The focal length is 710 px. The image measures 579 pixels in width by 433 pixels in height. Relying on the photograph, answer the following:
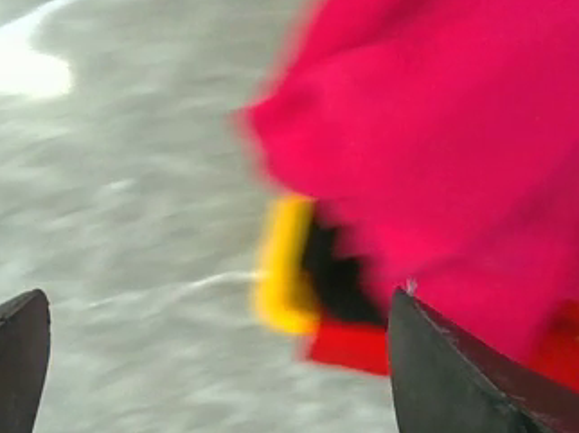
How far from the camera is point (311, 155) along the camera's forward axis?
31.6cm

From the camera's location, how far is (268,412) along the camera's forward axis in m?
0.428

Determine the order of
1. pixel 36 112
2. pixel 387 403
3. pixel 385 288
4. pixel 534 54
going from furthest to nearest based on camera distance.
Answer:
pixel 387 403
pixel 36 112
pixel 385 288
pixel 534 54

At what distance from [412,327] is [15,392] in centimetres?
7.3

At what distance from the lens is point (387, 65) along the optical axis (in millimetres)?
312

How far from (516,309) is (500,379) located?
10.52 inches

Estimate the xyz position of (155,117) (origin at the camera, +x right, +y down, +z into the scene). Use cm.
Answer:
(-7.8, -5.7, 40.4)

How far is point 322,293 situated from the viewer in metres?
0.361

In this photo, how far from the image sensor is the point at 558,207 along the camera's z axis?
34.1 centimetres

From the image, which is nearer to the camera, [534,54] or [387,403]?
[534,54]

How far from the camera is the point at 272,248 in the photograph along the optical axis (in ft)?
1.178

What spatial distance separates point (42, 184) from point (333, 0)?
0.645 ft

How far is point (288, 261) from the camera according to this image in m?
0.359

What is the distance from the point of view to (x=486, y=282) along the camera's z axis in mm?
349

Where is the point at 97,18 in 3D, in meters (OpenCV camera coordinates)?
(-0.109, -0.113, 0.396)

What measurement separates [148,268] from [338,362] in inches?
4.90

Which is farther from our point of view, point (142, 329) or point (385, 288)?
point (142, 329)

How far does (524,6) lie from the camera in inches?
12.57

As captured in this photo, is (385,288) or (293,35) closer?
(385,288)

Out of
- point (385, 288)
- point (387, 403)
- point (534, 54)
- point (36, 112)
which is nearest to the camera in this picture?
point (534, 54)

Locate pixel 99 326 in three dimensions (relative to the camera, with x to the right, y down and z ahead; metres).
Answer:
(-0.113, 0.065, 0.413)

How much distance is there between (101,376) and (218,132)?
161mm

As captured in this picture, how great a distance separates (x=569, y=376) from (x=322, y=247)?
145mm
